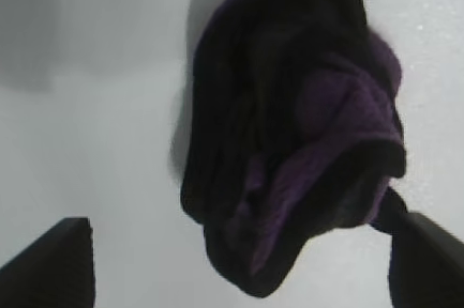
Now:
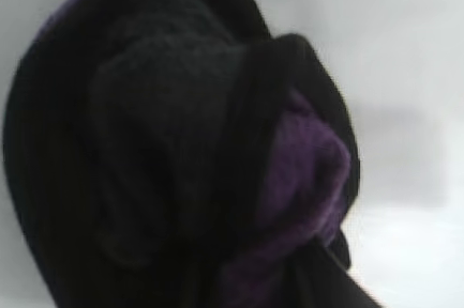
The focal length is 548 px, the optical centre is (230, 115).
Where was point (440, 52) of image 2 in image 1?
out of view
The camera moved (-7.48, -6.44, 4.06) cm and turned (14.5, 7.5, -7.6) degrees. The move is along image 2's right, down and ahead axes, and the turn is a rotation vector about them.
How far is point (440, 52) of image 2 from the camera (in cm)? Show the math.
In image 1: out of view, so can't triangulate
Estimated depth ≈ 14.4 cm
